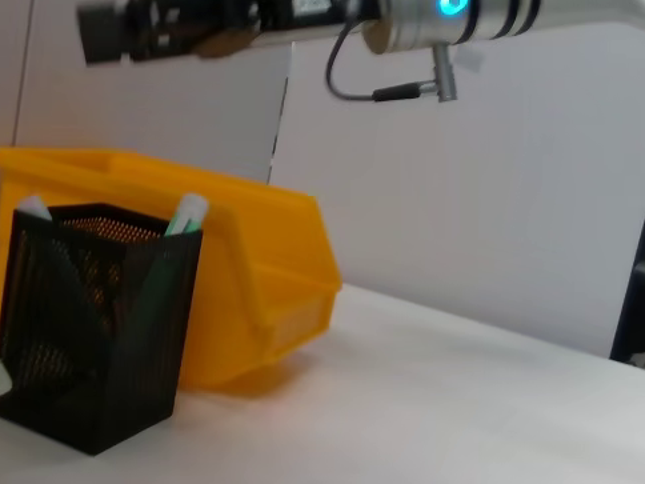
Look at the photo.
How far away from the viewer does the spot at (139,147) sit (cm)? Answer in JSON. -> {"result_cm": 70.1}
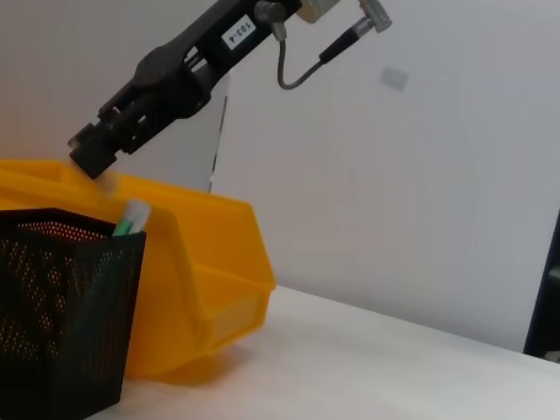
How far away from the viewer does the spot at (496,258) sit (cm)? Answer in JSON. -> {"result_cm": 86.3}
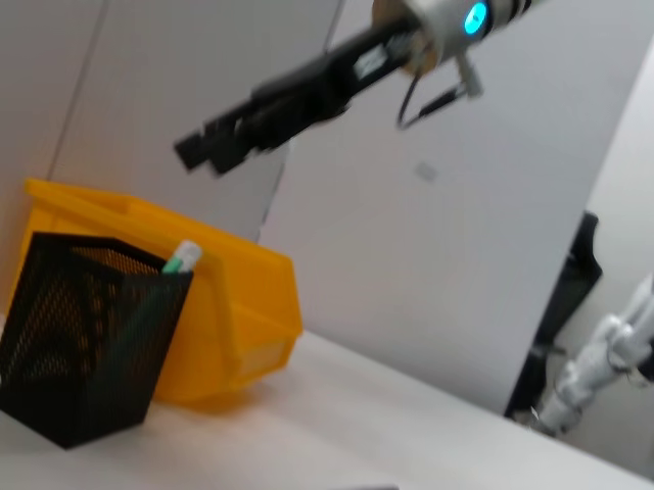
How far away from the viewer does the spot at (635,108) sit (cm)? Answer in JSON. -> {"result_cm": 244.4}
